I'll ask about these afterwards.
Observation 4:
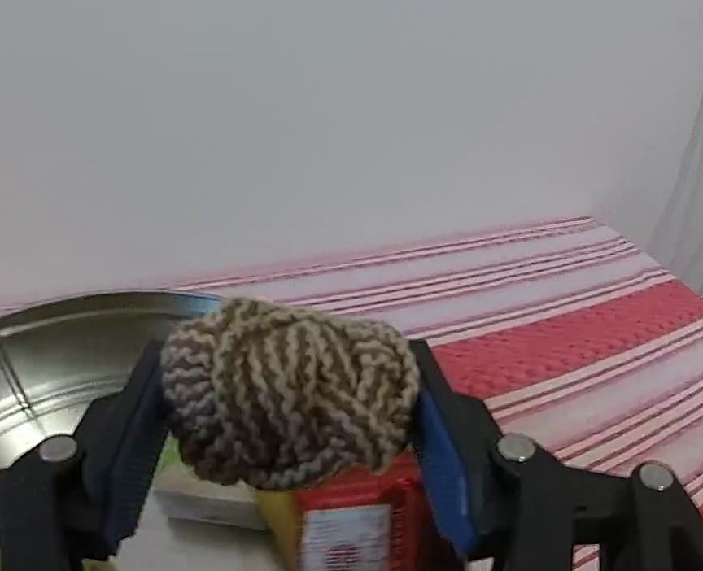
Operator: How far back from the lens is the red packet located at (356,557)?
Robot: Depth: 0.137 m.
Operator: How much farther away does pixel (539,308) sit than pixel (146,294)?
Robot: Pixel (539,308) sits 0.122 m further back.
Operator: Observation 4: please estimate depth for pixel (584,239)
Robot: 0.454 m from the camera.
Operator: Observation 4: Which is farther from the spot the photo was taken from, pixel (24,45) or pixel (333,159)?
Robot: The more distant is pixel (333,159).
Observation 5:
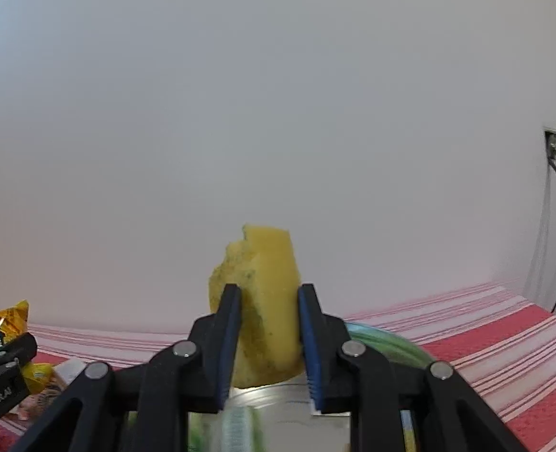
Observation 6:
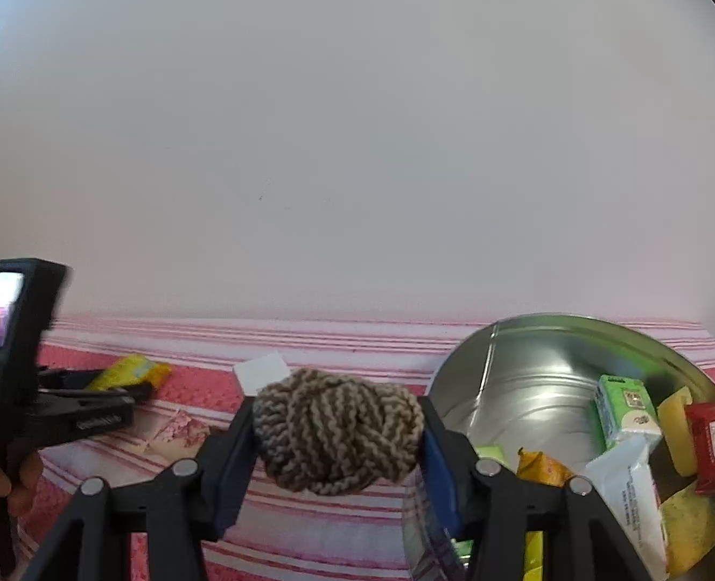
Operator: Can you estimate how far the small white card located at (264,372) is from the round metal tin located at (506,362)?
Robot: I'd say 0.199 m.
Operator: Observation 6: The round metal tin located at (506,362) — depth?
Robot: Maybe 0.234 m.
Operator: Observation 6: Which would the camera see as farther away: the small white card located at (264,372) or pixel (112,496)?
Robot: the small white card located at (264,372)
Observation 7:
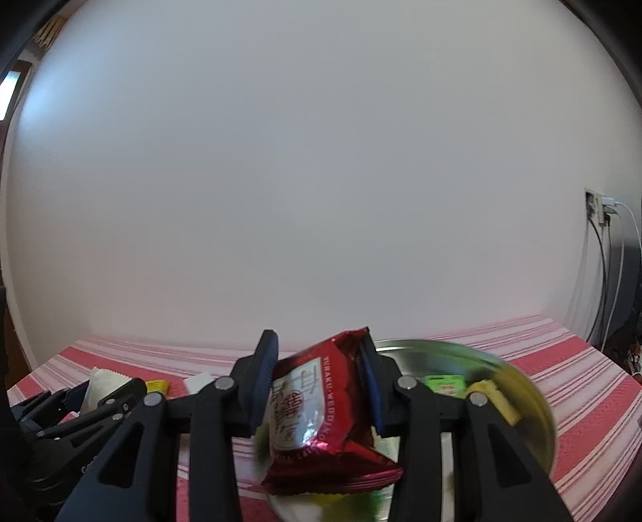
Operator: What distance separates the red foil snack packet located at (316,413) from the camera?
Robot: That's 0.076 m.
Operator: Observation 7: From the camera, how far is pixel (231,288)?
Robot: It's 0.405 m away.
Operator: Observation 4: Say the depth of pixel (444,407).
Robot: The depth is 0.101 m.
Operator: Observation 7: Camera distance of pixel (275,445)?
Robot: Around 0.071 m.
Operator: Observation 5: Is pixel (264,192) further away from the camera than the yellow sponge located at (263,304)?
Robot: Yes
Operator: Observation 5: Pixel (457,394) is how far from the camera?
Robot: Around 0.058 m.
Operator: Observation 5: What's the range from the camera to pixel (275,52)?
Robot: The camera is 0.371 m from pixel (275,52).
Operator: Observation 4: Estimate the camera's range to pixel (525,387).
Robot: Close to 0.301 m.
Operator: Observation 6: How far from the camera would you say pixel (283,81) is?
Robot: Maybe 0.258 m.
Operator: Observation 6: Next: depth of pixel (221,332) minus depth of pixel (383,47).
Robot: Pixel (221,332) is farther by 0.094 m.
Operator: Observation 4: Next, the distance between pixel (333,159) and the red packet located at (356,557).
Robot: Straight line: 0.296 m.
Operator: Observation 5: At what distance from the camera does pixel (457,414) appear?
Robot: Depth: 0.051 m.
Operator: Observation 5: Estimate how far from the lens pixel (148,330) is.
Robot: I'd say 0.469 m.
